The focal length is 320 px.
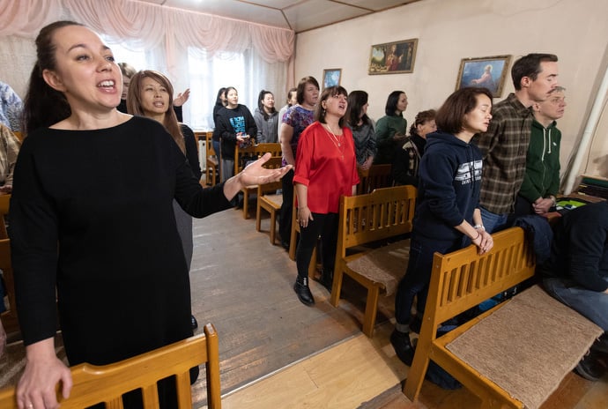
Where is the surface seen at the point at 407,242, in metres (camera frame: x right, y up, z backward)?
(0.70, -0.26, -2.13)

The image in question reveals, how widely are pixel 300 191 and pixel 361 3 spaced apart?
307 cm

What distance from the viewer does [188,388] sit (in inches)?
29.0

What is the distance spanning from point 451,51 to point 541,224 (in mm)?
2425

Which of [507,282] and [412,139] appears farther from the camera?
[412,139]

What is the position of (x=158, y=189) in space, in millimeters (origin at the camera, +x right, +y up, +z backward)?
(-374, 37, -811)

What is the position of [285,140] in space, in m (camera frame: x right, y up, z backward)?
(-0.14, 0.49, -2.41)

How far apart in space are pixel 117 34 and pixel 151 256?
486cm

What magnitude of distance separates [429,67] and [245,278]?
3.00 metres

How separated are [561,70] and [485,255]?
2.19 m

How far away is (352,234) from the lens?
6.47 ft

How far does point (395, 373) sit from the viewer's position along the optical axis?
164 cm

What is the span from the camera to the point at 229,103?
3.75 m

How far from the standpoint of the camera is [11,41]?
3.95 metres

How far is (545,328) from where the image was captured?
54.7 inches

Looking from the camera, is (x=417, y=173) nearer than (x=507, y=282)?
No

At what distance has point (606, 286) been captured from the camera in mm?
1485

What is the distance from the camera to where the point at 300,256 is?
212 centimetres

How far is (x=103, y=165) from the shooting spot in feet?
2.41

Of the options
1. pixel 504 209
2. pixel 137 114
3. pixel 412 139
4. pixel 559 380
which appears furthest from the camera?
pixel 412 139

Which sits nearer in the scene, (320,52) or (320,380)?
(320,380)

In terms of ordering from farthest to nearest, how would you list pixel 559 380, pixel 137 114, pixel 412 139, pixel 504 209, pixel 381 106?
pixel 381 106 → pixel 412 139 → pixel 504 209 → pixel 137 114 → pixel 559 380

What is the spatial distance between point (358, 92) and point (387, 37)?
2.01 meters
